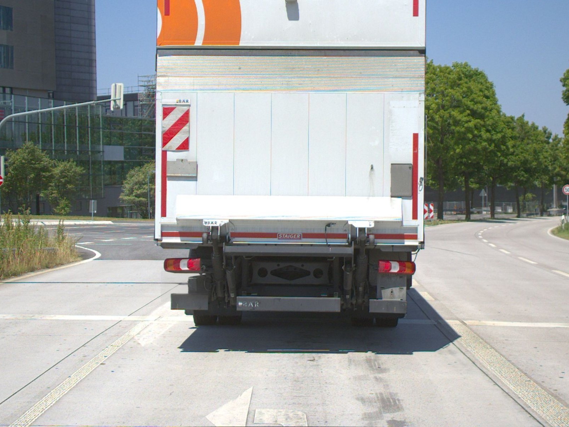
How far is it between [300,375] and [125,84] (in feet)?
169

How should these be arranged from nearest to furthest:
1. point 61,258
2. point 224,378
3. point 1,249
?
point 224,378
point 1,249
point 61,258

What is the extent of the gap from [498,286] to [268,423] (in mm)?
13930

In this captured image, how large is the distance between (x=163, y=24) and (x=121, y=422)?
165 inches

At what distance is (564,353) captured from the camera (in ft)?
40.2

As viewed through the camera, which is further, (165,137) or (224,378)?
(165,137)

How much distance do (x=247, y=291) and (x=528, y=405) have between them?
3.38m

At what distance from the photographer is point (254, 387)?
9903mm

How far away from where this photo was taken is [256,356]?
11712 millimetres

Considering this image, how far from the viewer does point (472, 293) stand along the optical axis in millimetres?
19698

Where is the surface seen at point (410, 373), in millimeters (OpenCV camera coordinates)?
(1094, 1378, 10574)

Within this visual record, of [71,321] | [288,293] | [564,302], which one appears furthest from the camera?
[564,302]

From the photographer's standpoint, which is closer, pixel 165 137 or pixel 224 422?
pixel 224 422

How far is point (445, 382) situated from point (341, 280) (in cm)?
207

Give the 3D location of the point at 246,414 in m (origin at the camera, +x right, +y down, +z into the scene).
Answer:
(-0.27, 1.41, 8.61)

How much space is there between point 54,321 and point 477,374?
6.12 m

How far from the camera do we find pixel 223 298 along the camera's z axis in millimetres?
11658

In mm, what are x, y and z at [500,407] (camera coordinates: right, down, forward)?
(1600, 1431, 9068)

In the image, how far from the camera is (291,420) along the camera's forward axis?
8.43 metres

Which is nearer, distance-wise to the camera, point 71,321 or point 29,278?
point 71,321

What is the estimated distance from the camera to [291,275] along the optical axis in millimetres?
11997

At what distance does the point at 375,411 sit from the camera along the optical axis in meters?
8.76

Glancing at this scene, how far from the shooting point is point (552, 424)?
8331mm
